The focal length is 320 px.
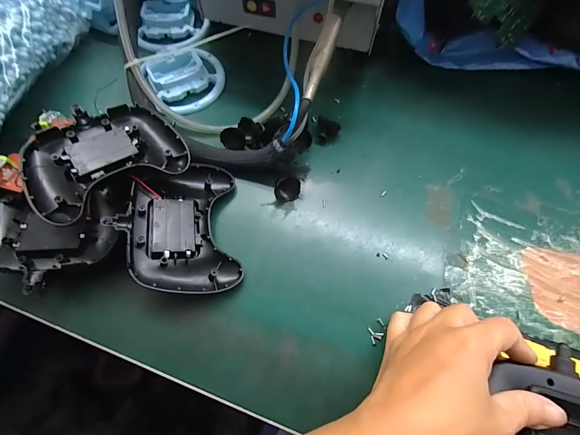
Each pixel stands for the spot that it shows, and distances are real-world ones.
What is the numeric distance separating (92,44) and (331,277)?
428 millimetres

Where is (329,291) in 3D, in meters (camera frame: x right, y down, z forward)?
(0.033, 0.063, 0.274)

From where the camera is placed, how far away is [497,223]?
31.1 cm

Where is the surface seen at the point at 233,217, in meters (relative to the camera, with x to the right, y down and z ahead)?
(-0.054, 0.000, 0.308)

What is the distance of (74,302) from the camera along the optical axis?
0.28 metres

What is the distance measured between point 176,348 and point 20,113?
303 millimetres

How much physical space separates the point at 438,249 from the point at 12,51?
46.2 centimetres

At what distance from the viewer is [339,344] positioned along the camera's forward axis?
25.6 cm

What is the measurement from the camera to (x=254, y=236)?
30.0cm

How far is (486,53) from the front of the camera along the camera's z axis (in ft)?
1.29

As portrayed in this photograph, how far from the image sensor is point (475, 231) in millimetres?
306

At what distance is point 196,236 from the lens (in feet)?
0.93

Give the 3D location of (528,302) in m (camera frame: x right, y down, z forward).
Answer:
(0.206, 0.073, 0.278)

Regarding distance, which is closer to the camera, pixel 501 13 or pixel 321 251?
pixel 321 251

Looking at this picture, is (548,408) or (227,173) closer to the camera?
(548,408)

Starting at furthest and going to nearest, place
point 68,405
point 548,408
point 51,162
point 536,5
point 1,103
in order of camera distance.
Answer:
point 68,405
point 536,5
point 1,103
point 51,162
point 548,408

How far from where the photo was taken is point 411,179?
0.33 m

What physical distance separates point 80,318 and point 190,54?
11.87 inches

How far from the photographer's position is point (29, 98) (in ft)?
1.15

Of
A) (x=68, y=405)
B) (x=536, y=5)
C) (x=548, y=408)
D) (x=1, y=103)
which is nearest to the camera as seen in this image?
(x=548, y=408)

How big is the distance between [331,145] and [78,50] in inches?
13.62

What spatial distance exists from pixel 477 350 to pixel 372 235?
0.442ft

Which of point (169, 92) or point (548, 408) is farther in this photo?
point (169, 92)
